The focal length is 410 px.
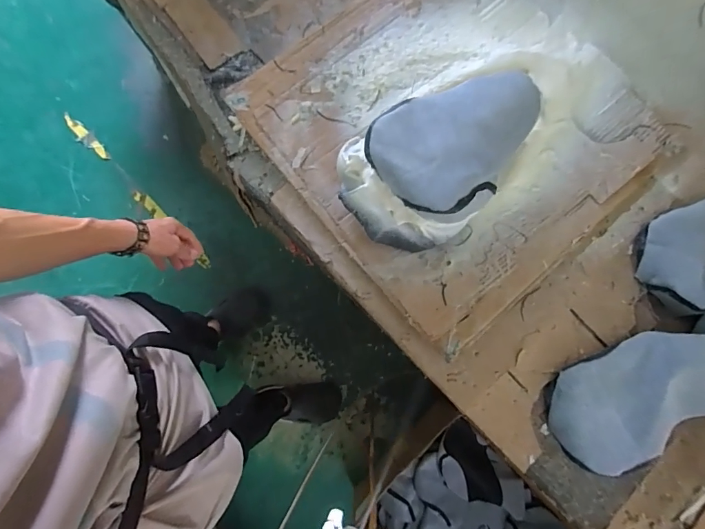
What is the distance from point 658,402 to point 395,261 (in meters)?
0.46

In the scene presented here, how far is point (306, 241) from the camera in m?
0.70

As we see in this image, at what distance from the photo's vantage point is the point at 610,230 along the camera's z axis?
0.67 metres

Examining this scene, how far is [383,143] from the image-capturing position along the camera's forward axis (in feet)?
1.76

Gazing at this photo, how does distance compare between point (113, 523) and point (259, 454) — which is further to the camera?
point (259, 454)

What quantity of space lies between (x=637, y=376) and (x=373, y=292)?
0.43 m

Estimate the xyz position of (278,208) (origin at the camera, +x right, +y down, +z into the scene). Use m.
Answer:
(-0.128, -0.097, 0.721)

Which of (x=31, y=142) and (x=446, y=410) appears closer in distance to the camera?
(x=446, y=410)

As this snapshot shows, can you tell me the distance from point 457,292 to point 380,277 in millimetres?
123

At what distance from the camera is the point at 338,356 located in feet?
4.61

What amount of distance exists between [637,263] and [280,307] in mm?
1043

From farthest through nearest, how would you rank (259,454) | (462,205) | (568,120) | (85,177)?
(85,177) → (259,454) → (568,120) → (462,205)

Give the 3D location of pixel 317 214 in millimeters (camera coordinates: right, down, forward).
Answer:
(-57, -82, 681)

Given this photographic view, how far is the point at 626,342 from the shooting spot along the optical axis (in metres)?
0.62

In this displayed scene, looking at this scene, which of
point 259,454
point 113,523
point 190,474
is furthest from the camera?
point 259,454

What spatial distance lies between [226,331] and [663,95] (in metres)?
1.30

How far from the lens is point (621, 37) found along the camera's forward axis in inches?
29.42

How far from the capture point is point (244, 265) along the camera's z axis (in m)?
1.43

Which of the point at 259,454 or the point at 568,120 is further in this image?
the point at 259,454

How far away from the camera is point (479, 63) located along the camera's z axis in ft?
2.29

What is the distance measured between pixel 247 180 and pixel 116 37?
129.3cm

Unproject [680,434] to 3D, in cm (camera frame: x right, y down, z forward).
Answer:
(55.4, 28.8, 66.4)

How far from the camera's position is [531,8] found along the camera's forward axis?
728mm
